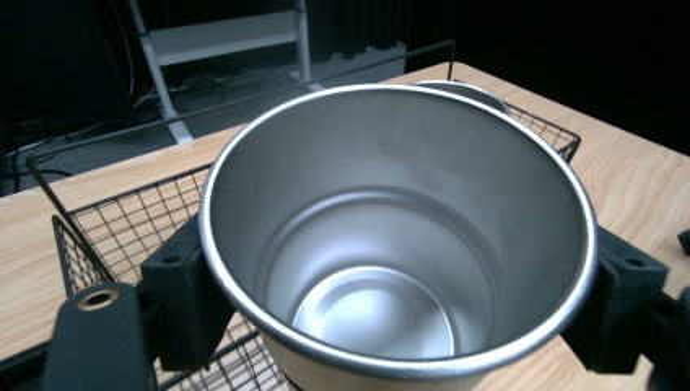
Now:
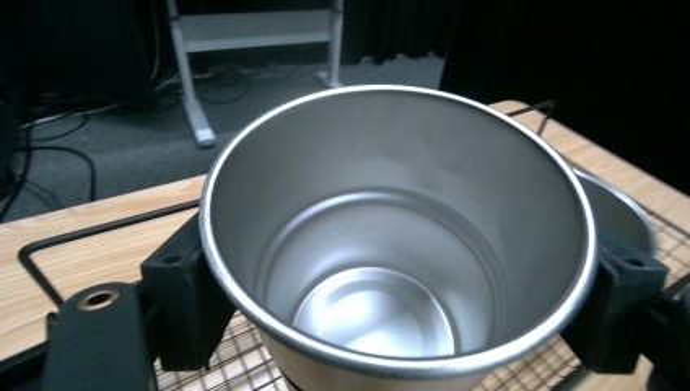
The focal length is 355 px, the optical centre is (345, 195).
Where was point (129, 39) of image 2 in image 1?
[102, 58]
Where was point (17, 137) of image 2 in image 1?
[4, 165]
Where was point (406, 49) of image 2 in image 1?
[374, 42]
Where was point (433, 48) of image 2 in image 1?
[399, 37]
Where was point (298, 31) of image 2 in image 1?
[266, 34]
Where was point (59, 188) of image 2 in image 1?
hidden
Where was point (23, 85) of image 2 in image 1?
[3, 115]
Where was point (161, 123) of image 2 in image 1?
[143, 136]
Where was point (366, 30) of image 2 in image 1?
[333, 27]
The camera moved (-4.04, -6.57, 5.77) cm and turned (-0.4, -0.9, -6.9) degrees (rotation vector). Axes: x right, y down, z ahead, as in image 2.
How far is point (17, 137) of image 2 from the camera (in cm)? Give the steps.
Match in image 1: (4, 165)
Lens distortion: small
Without the rotation = (4, 165) rotated by (0.4, 0.9, 6.9) degrees = (20, 123)
Shift in y = 123 - 137 = -14 px
Pixels from centre = 123 - 195 = -72 px
Depth = (focal length · move down - pixels from centre · move ahead) / shift = (355 · (-6.57) - (-72) · 5.77) / (-14) = (-2332.35 - (-415.44)) / (-14) = -1916.91 / (-14) = 136.9 cm
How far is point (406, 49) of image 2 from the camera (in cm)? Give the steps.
Match in image 1: (374, 42)
Lens distortion: small
Without the rotation = (374, 42) rotated by (0.4, 0.9, 6.9) degrees = (398, 44)
Shift in x = 398 - 406 = -8 px, too small to triangulate
Estimated depth ≈ 230.3 cm
